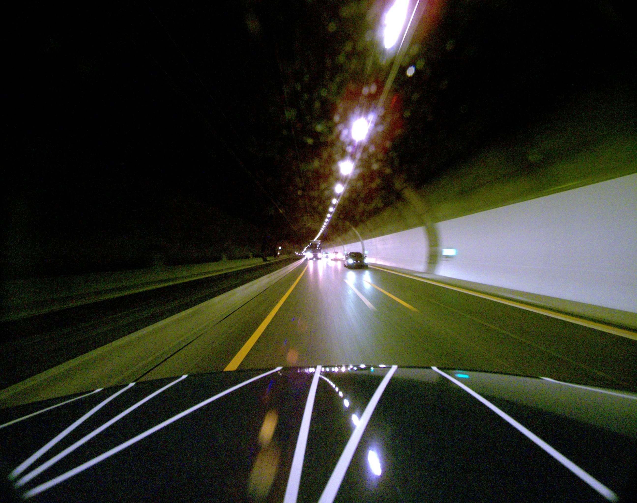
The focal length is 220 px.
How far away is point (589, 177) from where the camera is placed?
5.41 m

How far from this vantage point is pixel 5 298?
22.5 feet

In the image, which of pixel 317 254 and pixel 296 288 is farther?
pixel 317 254

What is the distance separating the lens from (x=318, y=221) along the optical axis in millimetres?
47295

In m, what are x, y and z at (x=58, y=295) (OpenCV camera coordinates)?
(-9.59, 1.51, 8.21)

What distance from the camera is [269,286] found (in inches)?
387

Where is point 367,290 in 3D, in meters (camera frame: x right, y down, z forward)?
(1.99, 1.50, 9.24)

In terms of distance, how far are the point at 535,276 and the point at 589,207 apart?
2.43 metres

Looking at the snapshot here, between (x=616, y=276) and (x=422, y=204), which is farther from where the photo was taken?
(x=422, y=204)

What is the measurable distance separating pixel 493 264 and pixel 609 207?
4017mm

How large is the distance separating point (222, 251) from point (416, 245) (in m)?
18.3

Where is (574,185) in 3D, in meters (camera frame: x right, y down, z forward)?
(6.57, -1.76, 5.76)

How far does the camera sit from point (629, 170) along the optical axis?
4726 millimetres

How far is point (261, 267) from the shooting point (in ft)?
84.3

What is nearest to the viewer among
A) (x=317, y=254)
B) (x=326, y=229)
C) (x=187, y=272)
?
(x=187, y=272)

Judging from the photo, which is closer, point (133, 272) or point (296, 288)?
point (296, 288)

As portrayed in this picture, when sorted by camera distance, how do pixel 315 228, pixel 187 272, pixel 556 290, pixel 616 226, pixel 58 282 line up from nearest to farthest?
pixel 616 226, pixel 556 290, pixel 58 282, pixel 187 272, pixel 315 228

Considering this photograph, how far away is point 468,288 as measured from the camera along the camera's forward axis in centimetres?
885

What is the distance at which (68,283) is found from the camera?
8648 millimetres

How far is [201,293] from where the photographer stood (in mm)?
9680

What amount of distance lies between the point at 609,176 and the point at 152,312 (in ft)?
40.2

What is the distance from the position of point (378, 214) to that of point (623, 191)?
1551 centimetres

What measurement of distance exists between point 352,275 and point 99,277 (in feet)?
42.6
